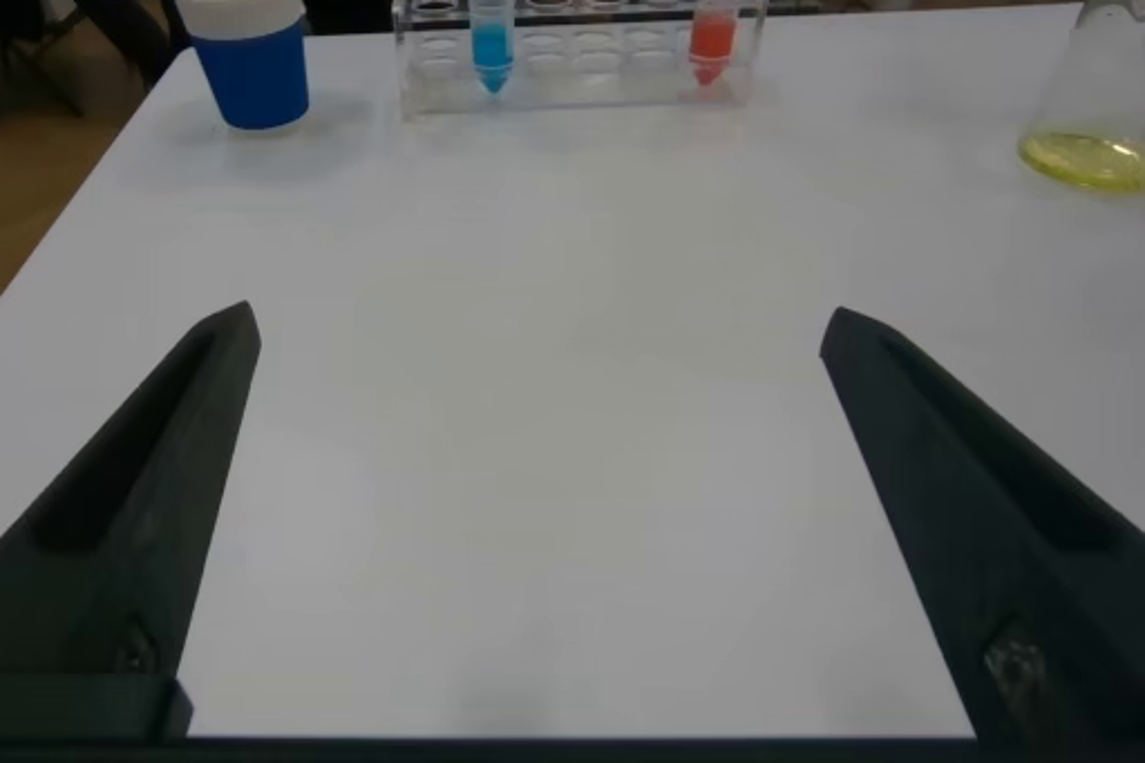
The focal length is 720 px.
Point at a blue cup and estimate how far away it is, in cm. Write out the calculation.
Position in the image: (240, 1)
Opposite edges: (198, 53), (302, 39)
Size in the image = sqrt((302 - 198)^2 + (53 - 39)^2) = 105 px
Actual size: about 6.3 cm
Distance = focal length * actual size / size in the image = 720 * 6.3 / 105 = 43.2 cm
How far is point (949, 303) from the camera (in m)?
0.338
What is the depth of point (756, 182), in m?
0.422
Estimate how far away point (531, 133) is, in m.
0.471
